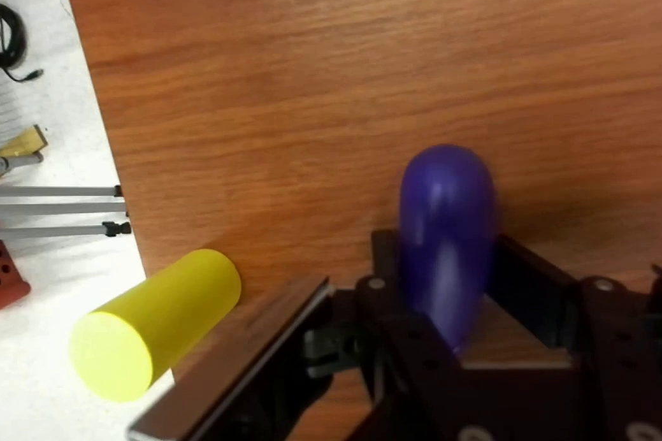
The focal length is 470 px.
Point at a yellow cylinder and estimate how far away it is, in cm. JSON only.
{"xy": [134, 336], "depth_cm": 13.9}
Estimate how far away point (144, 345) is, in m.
0.139
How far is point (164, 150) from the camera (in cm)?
19.7
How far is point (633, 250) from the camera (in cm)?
16.7
